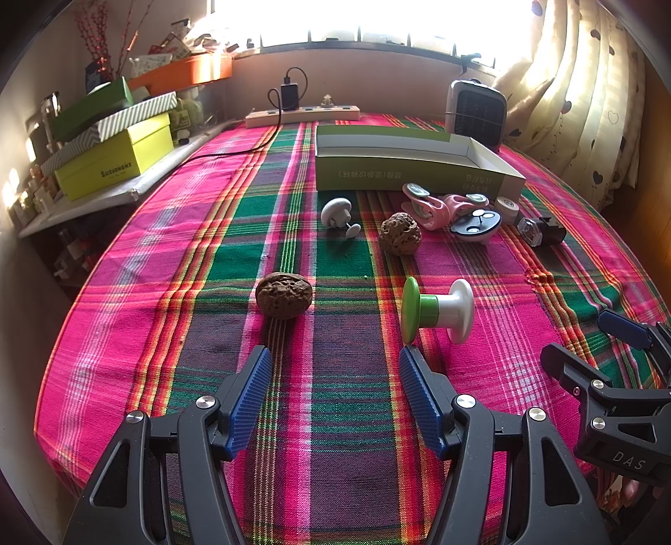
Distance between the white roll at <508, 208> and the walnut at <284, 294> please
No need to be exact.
approx. 218 mm
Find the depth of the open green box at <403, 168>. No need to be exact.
approx. 215 mm
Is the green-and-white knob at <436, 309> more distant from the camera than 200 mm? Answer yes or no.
no
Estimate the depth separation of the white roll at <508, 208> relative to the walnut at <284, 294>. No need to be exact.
approx. 76 mm
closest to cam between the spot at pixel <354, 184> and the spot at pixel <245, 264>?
the spot at pixel <245, 264>
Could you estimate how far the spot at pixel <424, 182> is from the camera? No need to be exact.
approx. 226 mm
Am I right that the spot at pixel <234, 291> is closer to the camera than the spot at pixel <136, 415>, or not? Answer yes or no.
no
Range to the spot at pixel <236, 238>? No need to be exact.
approx. 189 mm
